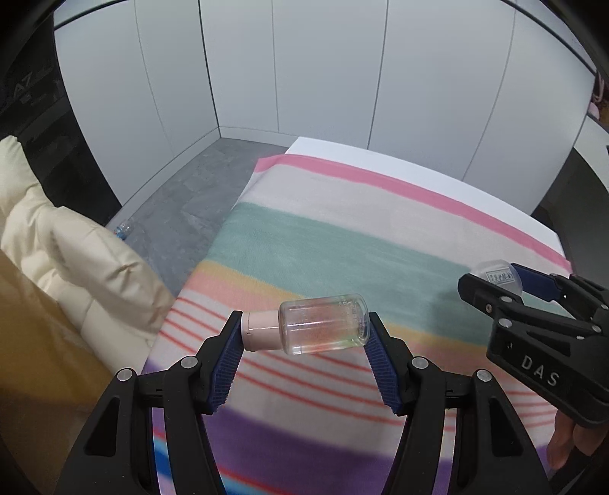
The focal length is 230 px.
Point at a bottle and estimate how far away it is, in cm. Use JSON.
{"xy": [324, 323], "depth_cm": 10.2}
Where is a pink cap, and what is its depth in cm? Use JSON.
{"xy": [261, 334], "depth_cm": 10.5}
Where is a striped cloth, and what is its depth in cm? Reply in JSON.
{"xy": [311, 227], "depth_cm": 23.1}
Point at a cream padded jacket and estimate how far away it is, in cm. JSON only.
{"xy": [104, 288], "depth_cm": 15.2}
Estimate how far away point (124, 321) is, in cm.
20.1
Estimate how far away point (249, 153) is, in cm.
112.5
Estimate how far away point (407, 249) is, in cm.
21.8
